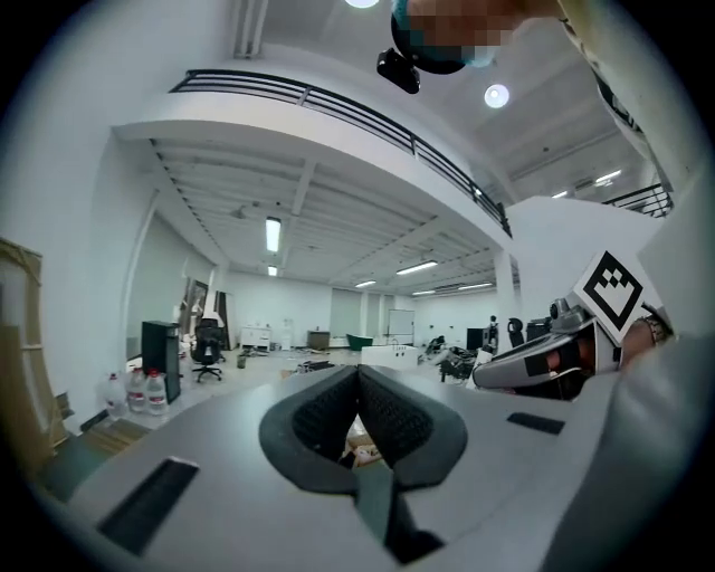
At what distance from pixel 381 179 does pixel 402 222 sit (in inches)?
48.48

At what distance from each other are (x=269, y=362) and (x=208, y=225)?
12.572 feet

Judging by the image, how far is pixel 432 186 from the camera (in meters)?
1.694

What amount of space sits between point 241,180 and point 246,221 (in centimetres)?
111.3

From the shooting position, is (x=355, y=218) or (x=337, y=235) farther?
(x=337, y=235)

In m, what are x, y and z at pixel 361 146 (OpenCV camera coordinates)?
(0.034, -1.288, 1.294)

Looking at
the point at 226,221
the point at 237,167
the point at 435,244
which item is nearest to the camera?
the point at 237,167

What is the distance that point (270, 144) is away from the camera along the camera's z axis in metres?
1.085

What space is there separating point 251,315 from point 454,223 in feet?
20.854

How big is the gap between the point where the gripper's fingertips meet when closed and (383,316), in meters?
7.109

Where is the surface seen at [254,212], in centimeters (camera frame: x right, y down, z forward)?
(-168.0, -119.6, 236.1)

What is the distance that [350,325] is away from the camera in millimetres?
6812

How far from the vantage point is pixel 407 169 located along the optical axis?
1526mm

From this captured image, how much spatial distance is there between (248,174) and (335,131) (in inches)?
46.23

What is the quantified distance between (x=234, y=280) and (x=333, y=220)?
4.773m

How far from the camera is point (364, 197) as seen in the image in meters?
2.088

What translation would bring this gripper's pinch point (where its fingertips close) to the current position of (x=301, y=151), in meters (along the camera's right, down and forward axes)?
(-0.499, -1.227, 1.082)

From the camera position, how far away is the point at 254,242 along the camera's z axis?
3.496 meters

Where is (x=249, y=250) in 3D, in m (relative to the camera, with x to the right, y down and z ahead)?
(-2.815, -0.929, 3.916)

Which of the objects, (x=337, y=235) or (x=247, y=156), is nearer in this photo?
(x=247, y=156)

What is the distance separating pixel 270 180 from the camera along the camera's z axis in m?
1.725

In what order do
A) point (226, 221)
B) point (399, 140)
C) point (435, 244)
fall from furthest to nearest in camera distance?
point (435, 244) → point (226, 221) → point (399, 140)

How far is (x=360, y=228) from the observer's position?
2892mm

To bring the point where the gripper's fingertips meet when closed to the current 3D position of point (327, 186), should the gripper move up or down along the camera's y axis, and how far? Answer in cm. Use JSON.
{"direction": "up", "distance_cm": 129.6}

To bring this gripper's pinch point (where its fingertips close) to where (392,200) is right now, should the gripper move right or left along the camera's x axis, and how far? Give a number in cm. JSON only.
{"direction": "right", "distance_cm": 46.6}

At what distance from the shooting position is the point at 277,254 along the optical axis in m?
4.185

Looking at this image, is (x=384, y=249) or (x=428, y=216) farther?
(x=384, y=249)
